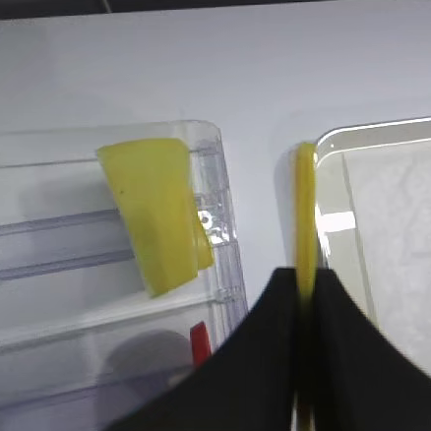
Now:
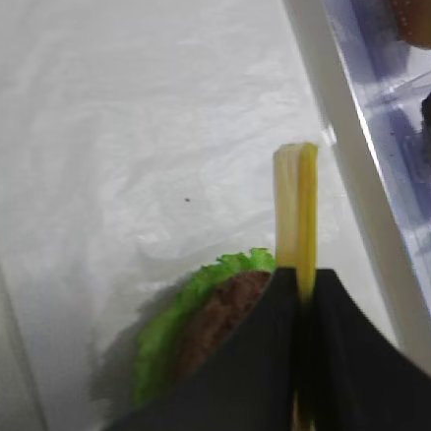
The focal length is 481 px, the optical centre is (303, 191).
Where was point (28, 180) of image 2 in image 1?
[401, 301]
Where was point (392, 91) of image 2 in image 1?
out of view
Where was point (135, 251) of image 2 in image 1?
out of view
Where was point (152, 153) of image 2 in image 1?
out of view
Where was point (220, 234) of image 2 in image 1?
out of view
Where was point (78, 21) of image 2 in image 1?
out of view
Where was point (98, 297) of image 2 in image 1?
out of view
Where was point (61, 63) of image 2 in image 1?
[426, 215]
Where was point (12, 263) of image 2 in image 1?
hidden
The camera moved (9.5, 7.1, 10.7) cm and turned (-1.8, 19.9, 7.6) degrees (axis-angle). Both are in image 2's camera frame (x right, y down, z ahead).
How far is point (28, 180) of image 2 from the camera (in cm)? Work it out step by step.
Match in image 1: (401, 301)
Lens distortion: small
With the camera's turn undone = (401, 301) rotated by (1.8, -19.9, -7.6) degrees = (245, 281)
Disparity in x = 245 - 28 = 217 px
Pixels from centre = 245 - 303 = -58 px
Depth = (focal length * move right - pixels from centre * move ahead) / disparity = (481 * 9.5 - (-58) * 10.7) / 217 = (4569.5 - (-620.6)) / 217 = 5190.1 / 217 = 23.9 cm
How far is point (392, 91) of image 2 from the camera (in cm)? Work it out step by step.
Match in image 1: out of view, so can't triangulate
Estimated depth: about 37.0 cm
